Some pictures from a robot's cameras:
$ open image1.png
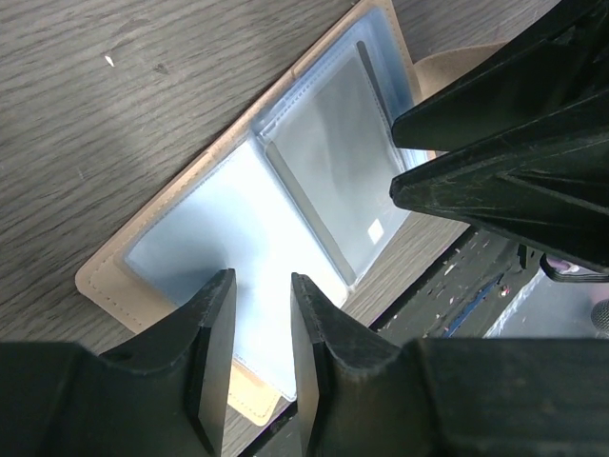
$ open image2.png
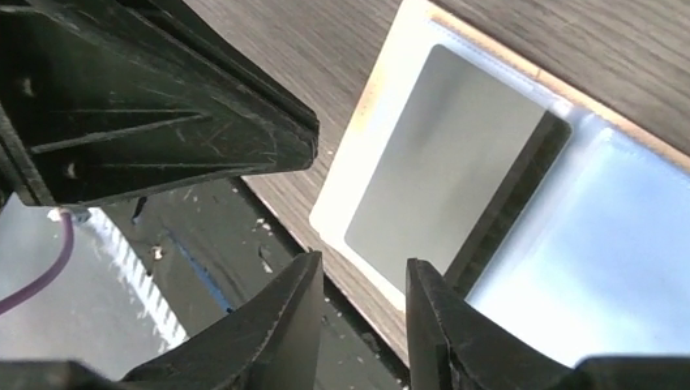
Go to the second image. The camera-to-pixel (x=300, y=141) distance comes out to 17.5 cm.
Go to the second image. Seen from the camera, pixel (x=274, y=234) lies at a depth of 27.2 cm.
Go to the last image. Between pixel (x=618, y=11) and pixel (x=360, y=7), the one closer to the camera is pixel (x=618, y=11).
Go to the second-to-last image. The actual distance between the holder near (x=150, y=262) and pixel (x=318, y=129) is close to 8.0 cm.
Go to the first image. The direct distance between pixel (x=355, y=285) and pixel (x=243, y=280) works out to 7.2 cm.
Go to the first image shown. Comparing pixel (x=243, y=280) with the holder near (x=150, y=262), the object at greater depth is pixel (x=243, y=280).
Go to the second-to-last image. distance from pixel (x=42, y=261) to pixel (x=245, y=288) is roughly 7.2 cm
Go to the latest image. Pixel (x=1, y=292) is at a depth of 56.8 cm.
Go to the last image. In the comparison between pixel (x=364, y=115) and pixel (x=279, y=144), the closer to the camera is pixel (x=279, y=144).
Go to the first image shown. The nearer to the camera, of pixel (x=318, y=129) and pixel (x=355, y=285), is pixel (x=318, y=129).
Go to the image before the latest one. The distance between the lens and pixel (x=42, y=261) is 10.8 cm.
